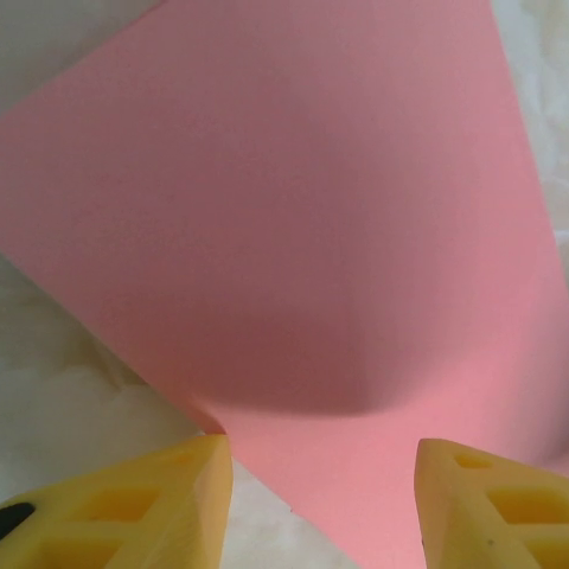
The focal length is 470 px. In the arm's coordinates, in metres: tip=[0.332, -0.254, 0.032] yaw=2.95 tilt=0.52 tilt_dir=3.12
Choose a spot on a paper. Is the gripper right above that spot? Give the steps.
Paper: pixel (305, 237)
Spot straight below the gripper: (285, 410)
Error right in the image: about 0.005 m
Error up in the image: about 0.041 m
Image right, in the arm's axes = (cos(yaw), sin(yaw)) = (cos(2.95), sin(2.95)) = (-0.982, 0.190)
Image up, in the arm's axes = (-sin(yaw), cos(yaw)) = (-0.190, -0.982)
Move = error right * image right + error up * image up = 0.005 * (-0.982, 0.190) + 0.041 * (-0.190, -0.982) = (-0.013, -0.039) m
Target = tip + move = (0.332, -0.254) + (-0.013, -0.039) = (0.319, -0.293) m
Distance to move = sqrt((-0.013)^2 + (-0.039)^2) = 0.041 m
Lined up (within 0.02 m)? 0.041 >= 0.02, so no
